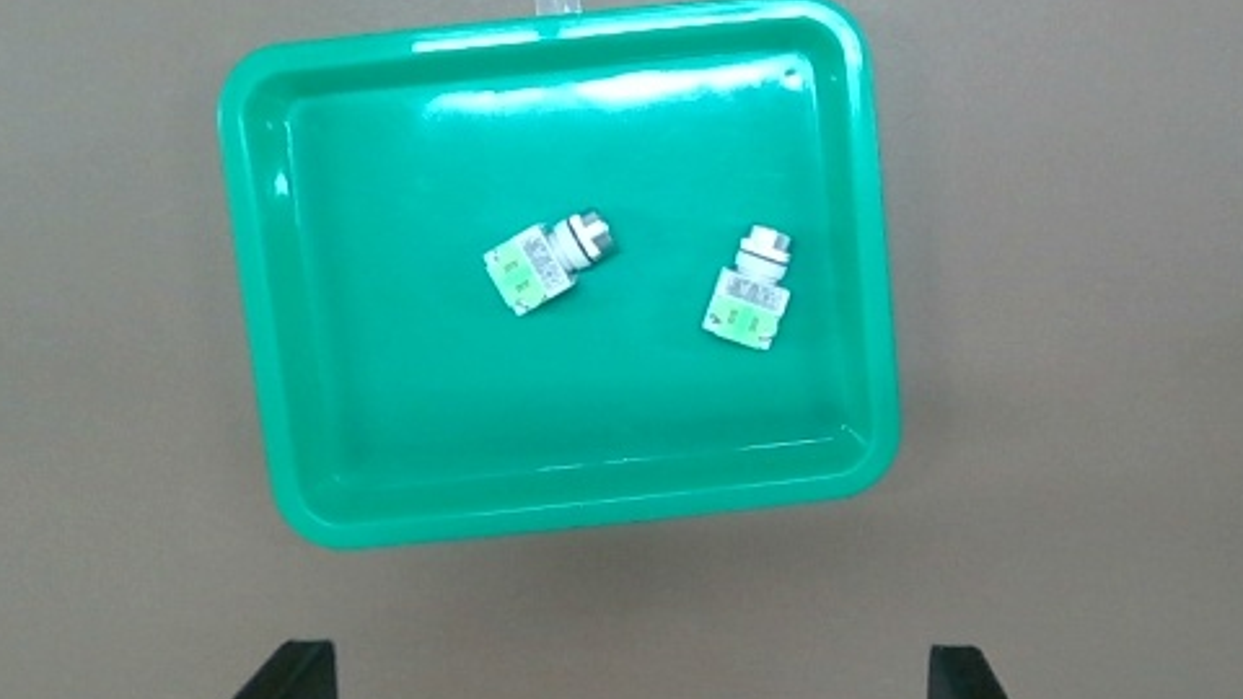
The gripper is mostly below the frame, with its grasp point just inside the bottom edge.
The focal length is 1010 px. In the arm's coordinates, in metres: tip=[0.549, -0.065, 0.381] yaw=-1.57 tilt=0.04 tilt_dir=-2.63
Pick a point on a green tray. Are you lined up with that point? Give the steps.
Green tray: at (428, 412)
Where the gripper would land: (667, 315)
Offset right in the image ≈ -0.132 m
Offset up in the image ≈ -0.051 m
Image right, in the arm's axes = (cos(yaw), sin(yaw)) = (cos(-1.57), sin(-1.57)) = (0.001, -1.000)
Image up, in the arm's axes = (-sin(yaw), cos(yaw)) = (1.000, 0.001)
Move = offset right × image right + offset up × image up = -0.132 × (0.001, -1.000) + (-0.051) × (1.000, 0.001) = (-0.051, 0.132) m
Target = tip + move = (0.549, -0.065) + (-0.051, 0.132) = (0.498, 0.067) m
Length of the move = √((-0.051)² + 0.132²) = 0.142 m
Lined up (within 0.02 m)? 0.142 ≥ 0.02, so no
